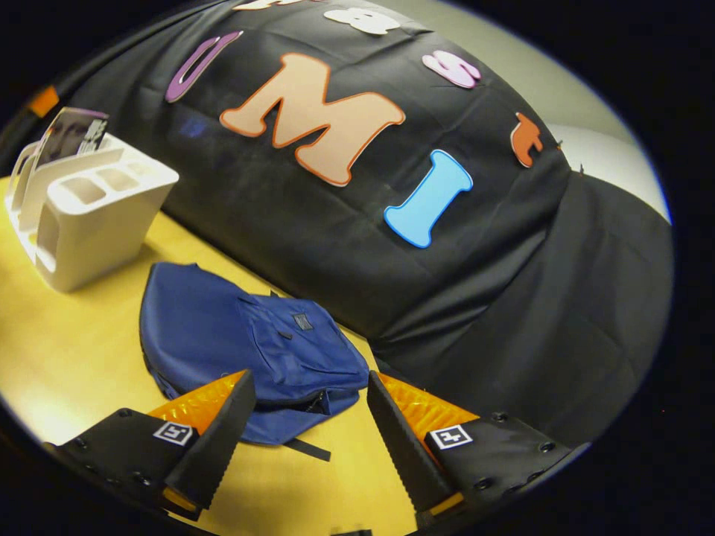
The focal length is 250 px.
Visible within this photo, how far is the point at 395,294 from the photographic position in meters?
0.66

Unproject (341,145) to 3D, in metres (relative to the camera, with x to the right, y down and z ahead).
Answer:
(-0.026, -0.321, 0.486)

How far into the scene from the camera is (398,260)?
0.63 m

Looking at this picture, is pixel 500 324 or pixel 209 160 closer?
pixel 209 160

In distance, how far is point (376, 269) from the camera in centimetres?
62.3

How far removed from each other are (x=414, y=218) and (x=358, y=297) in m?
0.28

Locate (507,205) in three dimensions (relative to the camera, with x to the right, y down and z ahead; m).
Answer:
(0.510, -0.233, 0.659)

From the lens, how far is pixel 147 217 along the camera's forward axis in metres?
0.26

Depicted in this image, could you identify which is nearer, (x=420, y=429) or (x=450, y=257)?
(x=420, y=429)

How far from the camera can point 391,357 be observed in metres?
0.76

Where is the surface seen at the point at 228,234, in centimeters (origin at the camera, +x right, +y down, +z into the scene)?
(-31.3, -9.8, 51.8)

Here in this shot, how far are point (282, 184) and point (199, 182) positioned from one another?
0.700ft

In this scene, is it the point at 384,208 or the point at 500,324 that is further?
the point at 500,324

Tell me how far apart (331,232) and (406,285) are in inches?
10.51

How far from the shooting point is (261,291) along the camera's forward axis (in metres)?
0.54

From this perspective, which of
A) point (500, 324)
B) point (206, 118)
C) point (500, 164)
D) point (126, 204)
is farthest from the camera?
point (500, 324)

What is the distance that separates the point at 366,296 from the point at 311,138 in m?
0.48

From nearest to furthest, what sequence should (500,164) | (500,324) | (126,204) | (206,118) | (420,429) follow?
(420,429) < (126,204) < (206,118) < (500,164) < (500,324)

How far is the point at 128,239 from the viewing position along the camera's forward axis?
240 millimetres

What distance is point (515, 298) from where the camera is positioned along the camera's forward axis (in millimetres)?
727

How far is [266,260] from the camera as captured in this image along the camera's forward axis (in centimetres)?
56.1

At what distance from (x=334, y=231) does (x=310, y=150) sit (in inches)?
8.97

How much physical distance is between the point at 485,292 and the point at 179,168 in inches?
39.49
